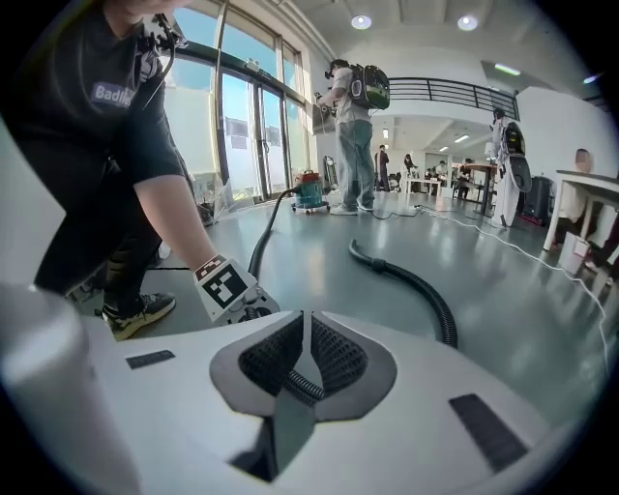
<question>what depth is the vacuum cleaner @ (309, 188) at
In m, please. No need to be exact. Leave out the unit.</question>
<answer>1.5</answer>
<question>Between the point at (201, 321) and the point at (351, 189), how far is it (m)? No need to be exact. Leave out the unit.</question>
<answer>1.4</answer>
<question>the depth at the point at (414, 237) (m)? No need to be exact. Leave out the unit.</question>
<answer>0.8</answer>
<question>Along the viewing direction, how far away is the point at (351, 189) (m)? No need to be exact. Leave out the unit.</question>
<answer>1.3</answer>
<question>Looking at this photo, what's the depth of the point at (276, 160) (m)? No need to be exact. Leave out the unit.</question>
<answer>2.8</answer>
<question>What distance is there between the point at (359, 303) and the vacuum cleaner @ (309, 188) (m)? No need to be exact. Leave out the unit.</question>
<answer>1.4</answer>
